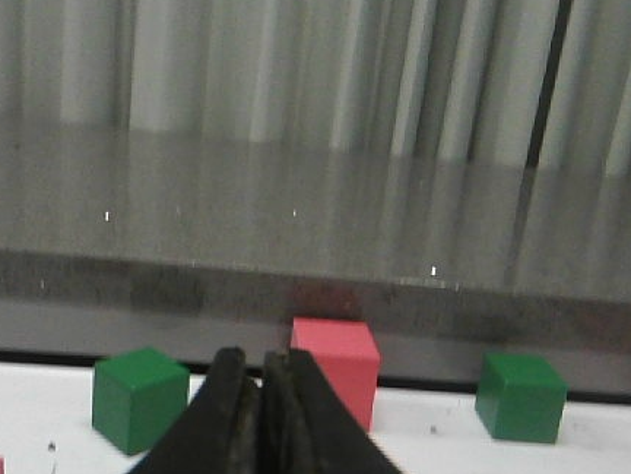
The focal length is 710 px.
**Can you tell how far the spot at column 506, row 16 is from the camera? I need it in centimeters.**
approx. 119.3 cm

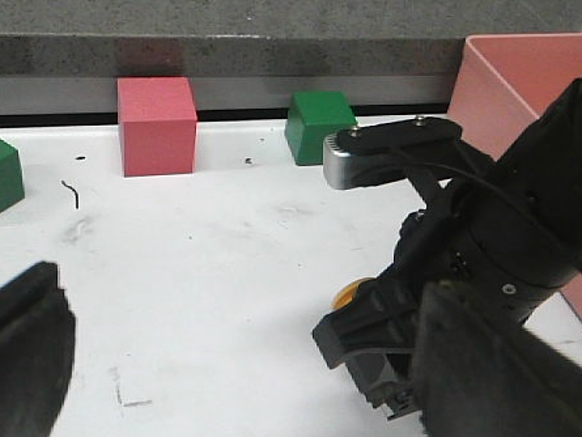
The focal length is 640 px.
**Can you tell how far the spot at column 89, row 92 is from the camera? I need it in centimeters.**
approx. 55.1 cm

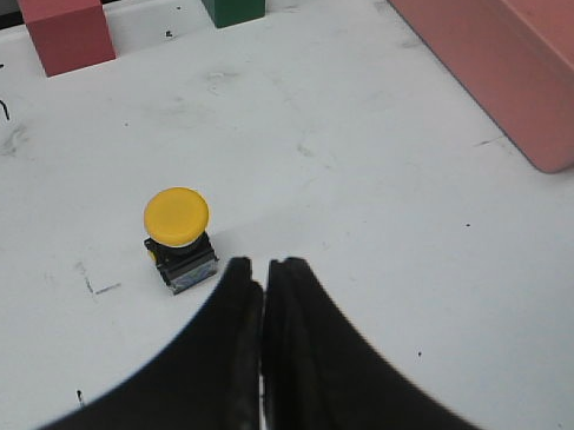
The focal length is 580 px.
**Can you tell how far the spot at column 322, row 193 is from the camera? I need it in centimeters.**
approx. 43.8 cm

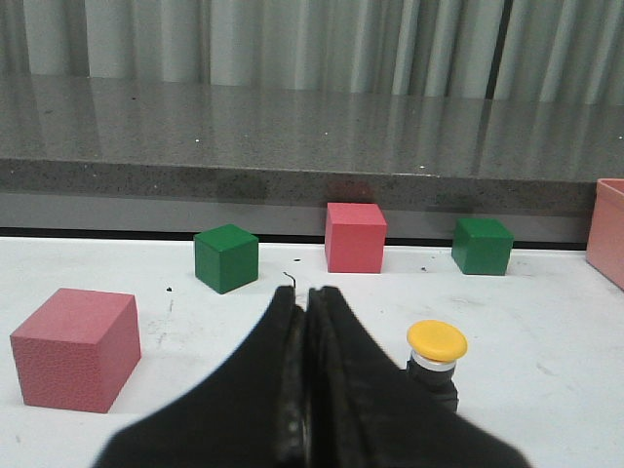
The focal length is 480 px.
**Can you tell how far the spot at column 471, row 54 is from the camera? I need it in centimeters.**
approx. 114.8 cm

